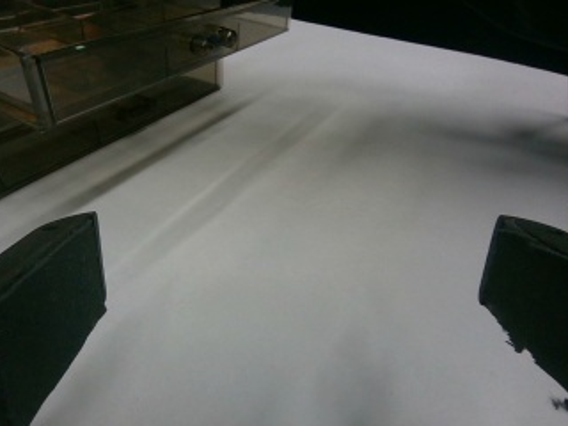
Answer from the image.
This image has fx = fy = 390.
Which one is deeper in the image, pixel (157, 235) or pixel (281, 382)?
Pixel (157, 235).
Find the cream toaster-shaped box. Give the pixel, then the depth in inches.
Not in the image.
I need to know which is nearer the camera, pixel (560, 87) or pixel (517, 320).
Pixel (517, 320).
